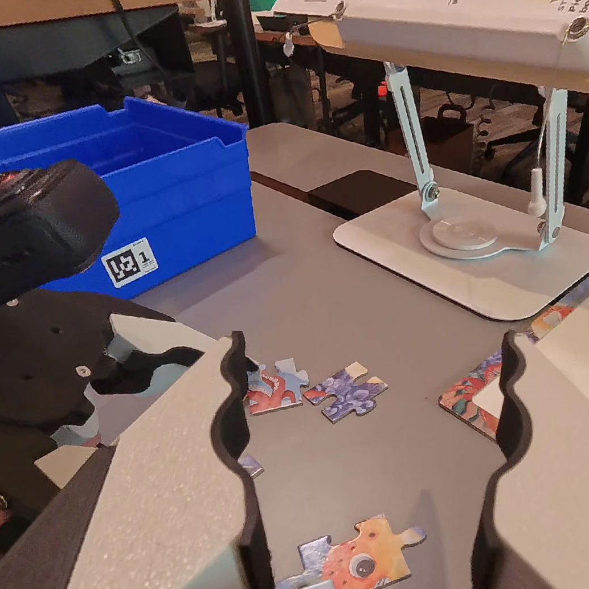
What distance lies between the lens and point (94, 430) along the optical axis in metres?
0.221

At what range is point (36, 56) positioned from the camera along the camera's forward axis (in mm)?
676

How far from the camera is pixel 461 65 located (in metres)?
0.326

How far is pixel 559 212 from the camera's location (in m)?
0.370

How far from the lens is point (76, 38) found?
0.688 meters

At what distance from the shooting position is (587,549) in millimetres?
56

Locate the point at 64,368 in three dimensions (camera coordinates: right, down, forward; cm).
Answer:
(-9.7, 3.7, 21.8)

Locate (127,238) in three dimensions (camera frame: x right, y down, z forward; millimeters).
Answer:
(-127, -37, 414)

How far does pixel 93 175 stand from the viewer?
7.16 inches

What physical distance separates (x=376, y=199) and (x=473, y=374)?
0.301 m

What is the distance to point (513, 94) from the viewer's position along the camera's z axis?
162.7cm

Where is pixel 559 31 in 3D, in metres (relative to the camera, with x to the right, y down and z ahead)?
(0.144, -0.136, 0.252)

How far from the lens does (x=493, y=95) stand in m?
1.687
